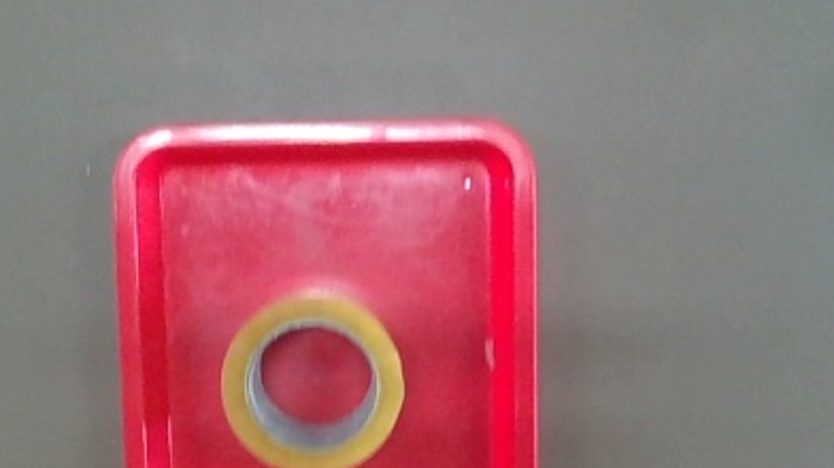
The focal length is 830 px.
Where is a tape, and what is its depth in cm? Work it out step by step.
Position in the image: (286, 443)
Edges: (222, 383), (403, 383)
Size in pixels = 403 − 222 = 181 px
Real size ≈ 11.2 cm
Distance from the camera = focal length × real size ÷ size in pixels = 830 × 11.2 ÷ 181 = 51.4 cm
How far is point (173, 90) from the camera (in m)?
0.542
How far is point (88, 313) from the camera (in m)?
0.553
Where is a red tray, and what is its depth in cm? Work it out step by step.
Position in the image: (398, 224)
Edges: (125, 382), (535, 374)
Size in pixels = √((535 − 125)² + (382 − 374)²) = 410 px
Real size ≈ 26.4 cm
Distance from the camera = focal length × real size ÷ size in pixels = 830 × 26.4 ÷ 410 = 53.4 cm
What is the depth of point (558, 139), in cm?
54.5
